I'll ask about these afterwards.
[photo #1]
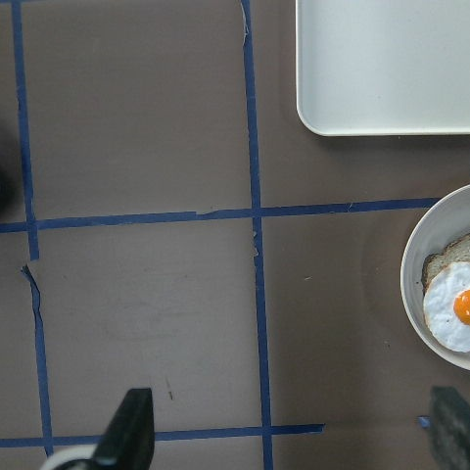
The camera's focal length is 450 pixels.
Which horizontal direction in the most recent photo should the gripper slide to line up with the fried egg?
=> Right
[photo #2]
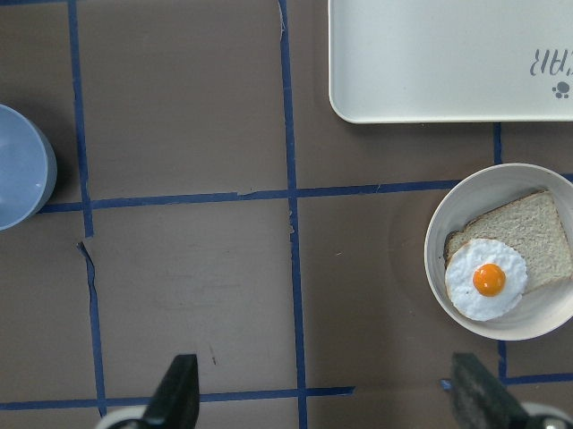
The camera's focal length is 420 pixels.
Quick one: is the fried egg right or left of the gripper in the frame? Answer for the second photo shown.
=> Right
